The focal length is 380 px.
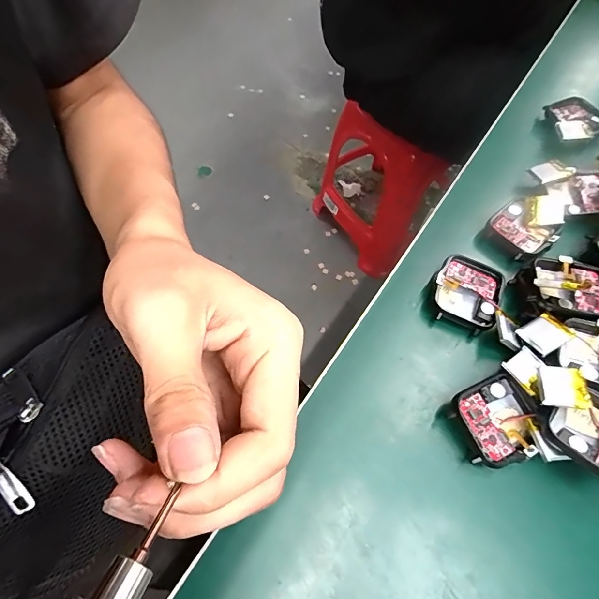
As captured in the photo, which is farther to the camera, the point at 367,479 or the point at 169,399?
the point at 367,479

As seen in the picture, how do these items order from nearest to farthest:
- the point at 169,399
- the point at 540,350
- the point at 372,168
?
the point at 169,399
the point at 540,350
the point at 372,168

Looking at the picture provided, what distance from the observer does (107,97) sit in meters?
0.283

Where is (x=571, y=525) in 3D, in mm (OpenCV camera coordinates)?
(125, 104, 173)

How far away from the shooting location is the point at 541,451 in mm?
177

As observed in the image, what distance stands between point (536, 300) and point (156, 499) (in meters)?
0.211

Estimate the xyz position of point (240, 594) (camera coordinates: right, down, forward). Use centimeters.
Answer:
(-2.5, 12.5, 15.9)

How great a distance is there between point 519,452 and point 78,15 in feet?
1.138

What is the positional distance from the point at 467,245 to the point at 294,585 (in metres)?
0.220

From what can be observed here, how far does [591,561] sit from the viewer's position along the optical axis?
0.168 meters

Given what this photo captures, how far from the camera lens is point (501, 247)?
247mm

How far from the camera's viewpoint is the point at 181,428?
0.373 ft

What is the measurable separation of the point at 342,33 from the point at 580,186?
0.521m

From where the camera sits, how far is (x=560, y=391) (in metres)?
0.178

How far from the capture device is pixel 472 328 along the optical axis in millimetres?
213

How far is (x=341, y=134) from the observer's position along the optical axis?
0.919 m

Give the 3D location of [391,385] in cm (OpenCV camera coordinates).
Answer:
(5.0, 4.6, 20.3)

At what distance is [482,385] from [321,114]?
1.364 m

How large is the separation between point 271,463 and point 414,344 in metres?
0.129

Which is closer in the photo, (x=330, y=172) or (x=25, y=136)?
(x=25, y=136)

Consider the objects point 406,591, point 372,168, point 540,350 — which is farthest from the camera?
point 372,168

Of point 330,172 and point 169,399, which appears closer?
point 169,399

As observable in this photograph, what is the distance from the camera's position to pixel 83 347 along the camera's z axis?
0.788 ft
